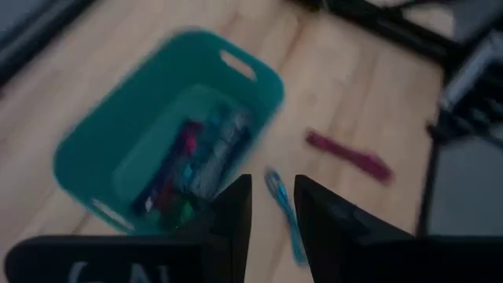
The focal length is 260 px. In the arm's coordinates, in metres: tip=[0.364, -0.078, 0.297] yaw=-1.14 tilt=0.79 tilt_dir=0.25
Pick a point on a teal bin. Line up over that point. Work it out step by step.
Teal bin: pixel (93, 134)
Going straight down, the gripper lands at: (225, 239)
Gap right in the picture ≈ -0.177 m
Gap up in the picture ≈ 0.116 m
Picture right, in the arm's axes = (cos(yaw), sin(yaw)) = (cos(-1.14), sin(-1.14)) = (0.418, -0.909)
Picture up, in the arm's axes = (-sin(yaw), cos(yaw)) = (0.909, 0.418)
Move = gap right × picture right + gap up × picture up = -0.177 × (0.418, -0.909) + 0.116 × (0.909, 0.418) = (0.031, 0.209) m
Target = tip + move = (0.364, -0.078) + (0.031, 0.209) = (0.395, 0.131) m
Distance to move = √(0.031² + 0.209²) = 0.211 m
Lined up already (within 0.02 m)? 0.211 ≥ 0.02, so no
